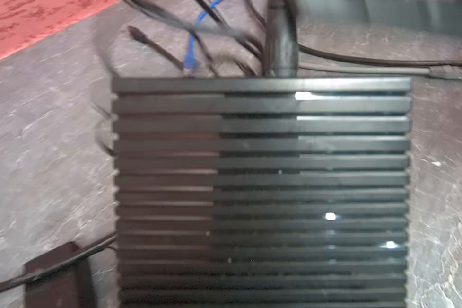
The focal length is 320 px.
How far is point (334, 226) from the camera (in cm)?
7.0
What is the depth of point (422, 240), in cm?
24.3
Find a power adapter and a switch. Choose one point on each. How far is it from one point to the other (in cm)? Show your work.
Power adapter: pixel (59, 299), depth ≈ 20.7 cm
Switch: pixel (260, 196), depth ≈ 7.0 cm
Offset in the image plane ≈ 15.8 cm
Depth offset = 20.7 - 7.0 = 13.7 cm
Total distance = √(offset in the image plane² + depth offset²) = √(15.8² + 13.7²) = 20.9 cm
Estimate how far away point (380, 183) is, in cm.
7.0
